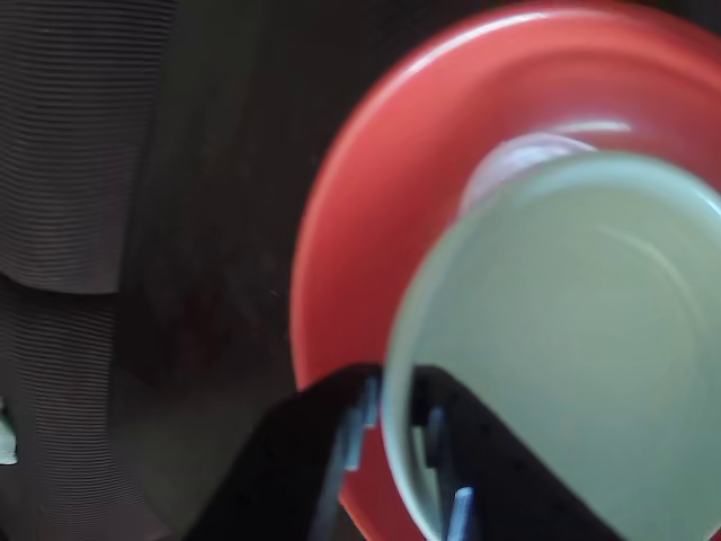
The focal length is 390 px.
From the lens, point (x=414, y=40) is about 18.0 centimetres away.
